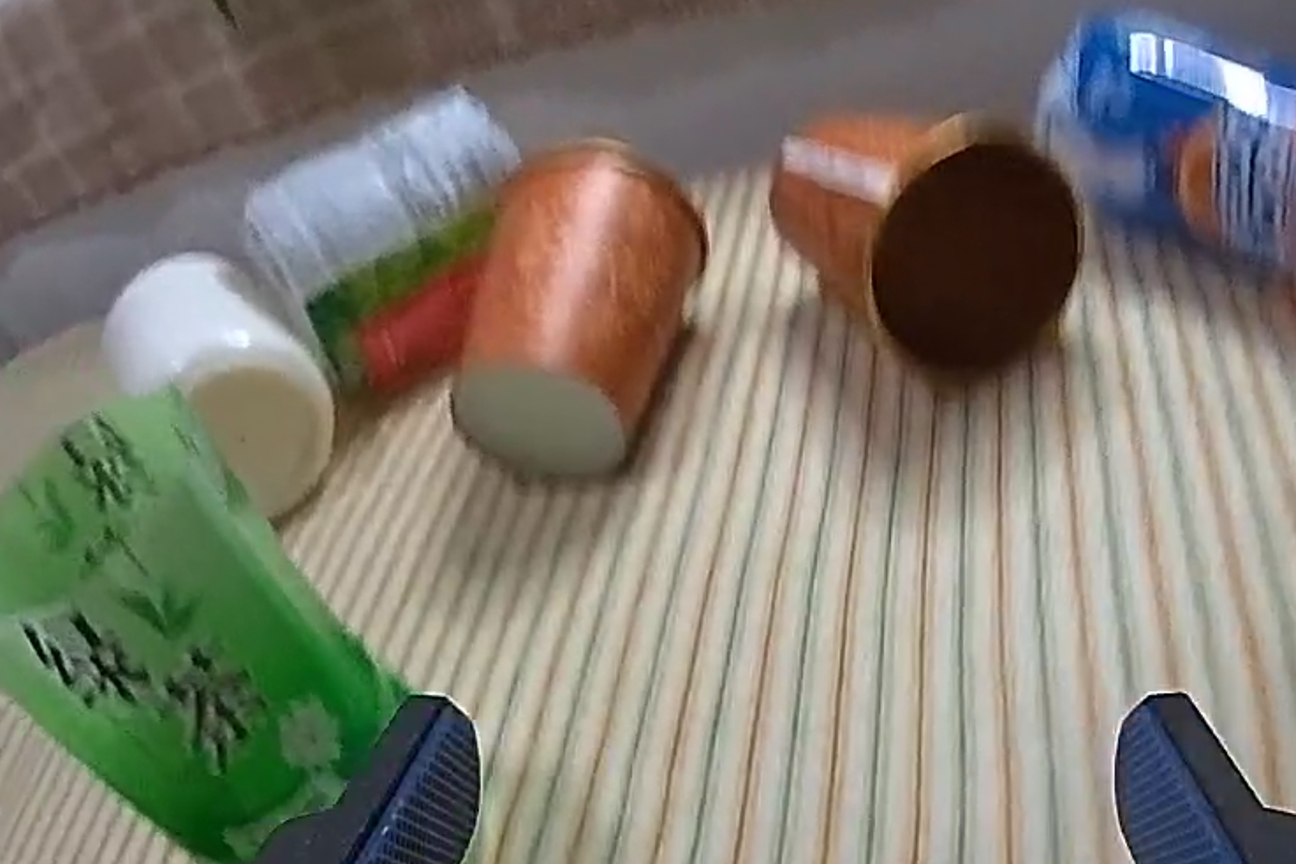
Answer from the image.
- In the real world, how long is the orange cup at x=599, y=243 (centimetres)?
- Somewhere around 10.3cm.
- Say the depth of the orange cup at x=599, y=243. Report lengths in centimetres.
- That's 30.4cm.
- How wide do my fingers need to spread to hold the orange cup at x=599, y=243 (centimetres)?
- That'd be about 5.8cm.
